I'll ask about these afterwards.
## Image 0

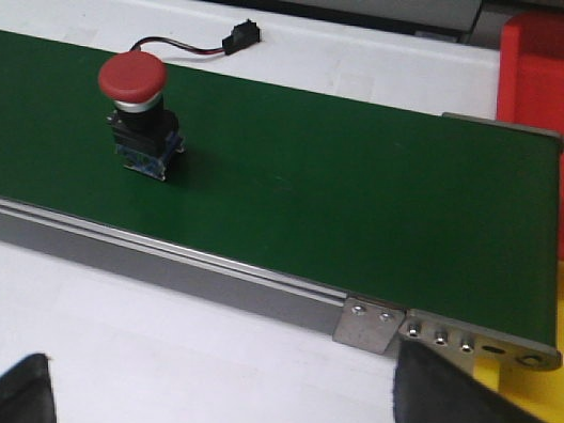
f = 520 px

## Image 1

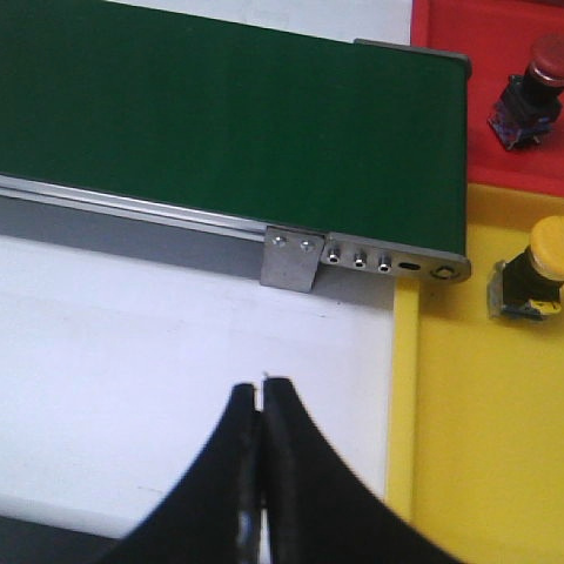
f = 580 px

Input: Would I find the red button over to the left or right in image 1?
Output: right
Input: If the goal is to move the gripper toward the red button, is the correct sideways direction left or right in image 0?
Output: left
